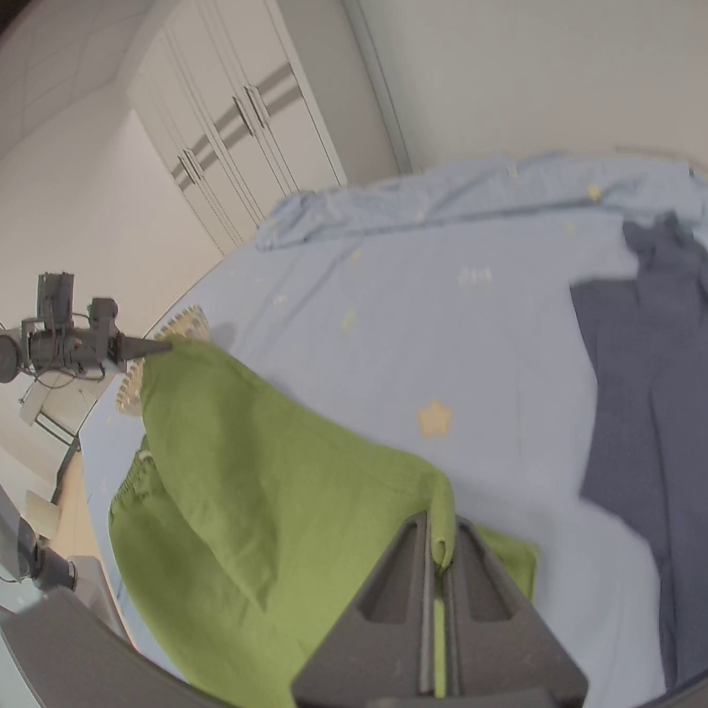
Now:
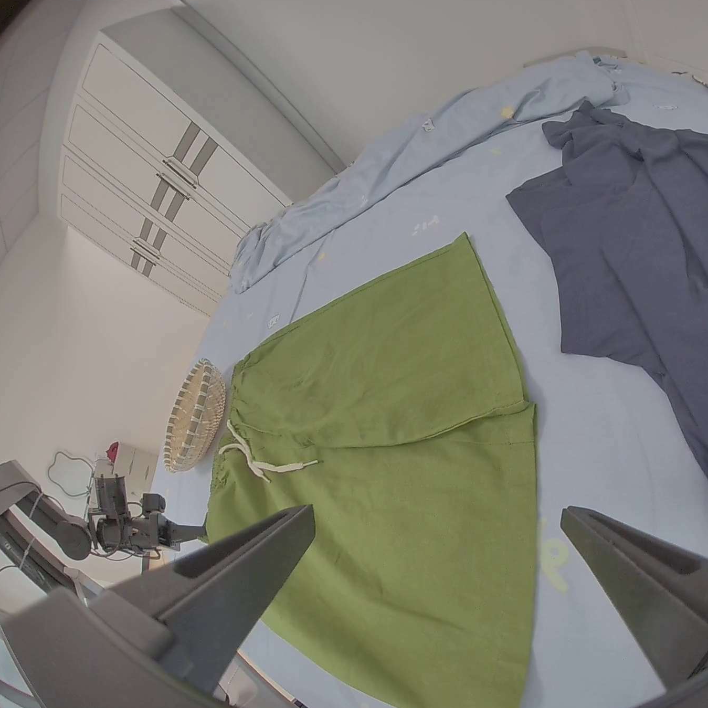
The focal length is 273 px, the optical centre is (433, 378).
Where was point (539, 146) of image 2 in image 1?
[615, 242]
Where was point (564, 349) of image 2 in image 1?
[583, 495]
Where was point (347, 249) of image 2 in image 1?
[383, 260]
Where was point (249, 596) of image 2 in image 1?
on the gripper
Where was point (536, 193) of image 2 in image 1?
[602, 298]
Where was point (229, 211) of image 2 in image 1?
[284, 164]
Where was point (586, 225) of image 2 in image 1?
[643, 358]
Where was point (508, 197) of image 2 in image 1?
[572, 287]
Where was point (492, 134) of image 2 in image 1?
[570, 207]
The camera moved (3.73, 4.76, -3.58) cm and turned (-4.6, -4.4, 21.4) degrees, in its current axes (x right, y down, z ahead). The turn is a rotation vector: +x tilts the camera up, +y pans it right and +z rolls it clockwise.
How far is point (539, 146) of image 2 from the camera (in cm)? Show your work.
Match in image 1: (615, 242)
Lens distortion: too large to triangulate
Depth by eye: about 36.9 cm
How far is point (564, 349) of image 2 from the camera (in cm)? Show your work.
Match in image 1: (583, 495)
Lens distortion: too large to triangulate
Depth by eye: about 21.1 cm
